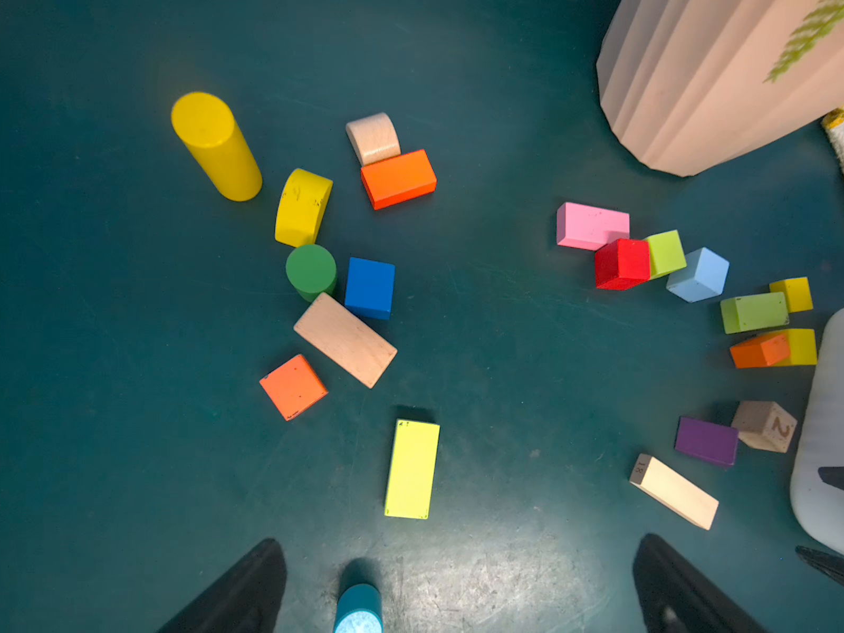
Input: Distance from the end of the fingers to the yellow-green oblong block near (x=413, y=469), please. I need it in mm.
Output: 150 mm
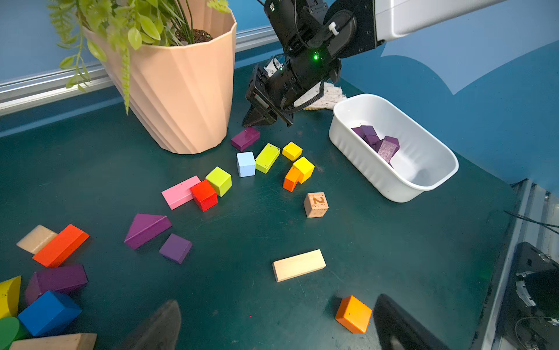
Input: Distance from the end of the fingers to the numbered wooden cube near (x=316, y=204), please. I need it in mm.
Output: 234 mm
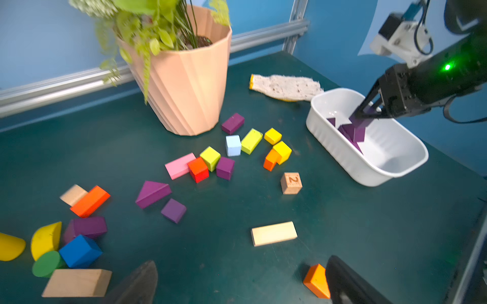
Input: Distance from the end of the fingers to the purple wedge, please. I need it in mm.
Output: 246 mm
